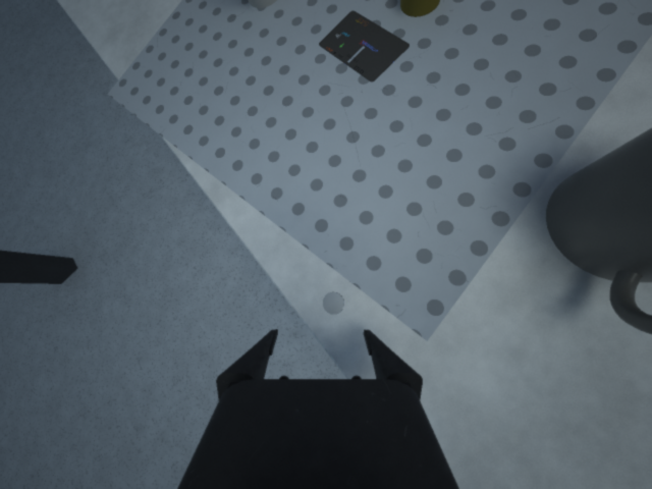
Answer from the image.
- Looking from the camera, how much further away is the spot at pixel (95, 333) than the coin at (333, 303)? Measure in cm. Reply in plain English.
- Approximately 88.9 cm.
- Report the depth value at the card at (364, 46). Measure in cm. Reply in plain English.
- Approximately 24.8 cm.
- If I'm looking through this camera, how far away is the spot at pixel (391, 337)? Measure in cm. Reply in plain English.
- Around 19.0 cm.
- Find the distance between the spot at pixel (8, 449) and the camera. Measure in cm. Reply in plain English.
- About 107.3 cm.
- Depth to the spot at pixel (147, 367), please. Measure in cm. Reply in plain English.
- Depth: 100.2 cm.
